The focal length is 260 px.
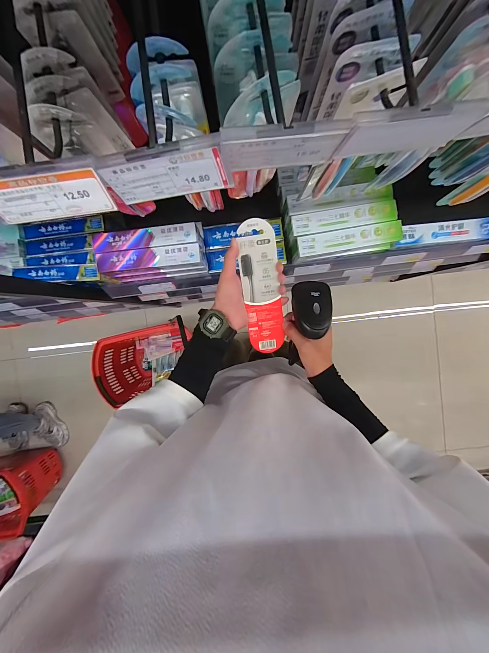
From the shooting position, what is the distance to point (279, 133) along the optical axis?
187 mm

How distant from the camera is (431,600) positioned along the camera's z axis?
0.166m

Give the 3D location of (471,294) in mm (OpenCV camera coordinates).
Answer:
(1224, -169, 1407)

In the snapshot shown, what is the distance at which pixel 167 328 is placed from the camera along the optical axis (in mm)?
1110

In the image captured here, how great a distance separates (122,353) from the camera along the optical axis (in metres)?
1.294

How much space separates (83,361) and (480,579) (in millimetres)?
1917

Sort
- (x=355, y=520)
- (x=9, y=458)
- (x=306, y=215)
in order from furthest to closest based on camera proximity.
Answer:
(x=9, y=458) > (x=306, y=215) > (x=355, y=520)

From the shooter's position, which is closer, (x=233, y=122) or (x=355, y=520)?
(x=355, y=520)

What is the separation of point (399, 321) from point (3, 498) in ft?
8.249

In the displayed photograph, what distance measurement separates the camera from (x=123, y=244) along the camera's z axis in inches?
21.12

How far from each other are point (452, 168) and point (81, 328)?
2.009 metres

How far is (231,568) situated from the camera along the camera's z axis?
0.176 m

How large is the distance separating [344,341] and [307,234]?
176.7cm

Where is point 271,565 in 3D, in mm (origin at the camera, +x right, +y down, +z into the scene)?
(18, 162, 177)

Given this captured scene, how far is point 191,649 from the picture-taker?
14.5 cm

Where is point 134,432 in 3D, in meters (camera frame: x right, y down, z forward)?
(-0.151, 0.145, 0.360)

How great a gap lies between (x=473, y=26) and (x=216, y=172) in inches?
9.68

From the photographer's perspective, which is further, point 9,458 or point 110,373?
point 9,458

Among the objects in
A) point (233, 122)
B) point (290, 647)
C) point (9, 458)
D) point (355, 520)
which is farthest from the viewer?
point (9, 458)

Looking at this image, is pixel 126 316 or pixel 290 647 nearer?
pixel 290 647

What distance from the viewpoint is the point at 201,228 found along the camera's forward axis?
623 millimetres

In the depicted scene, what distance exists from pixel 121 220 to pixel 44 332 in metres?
1.441

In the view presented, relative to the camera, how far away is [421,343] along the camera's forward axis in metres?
1.803
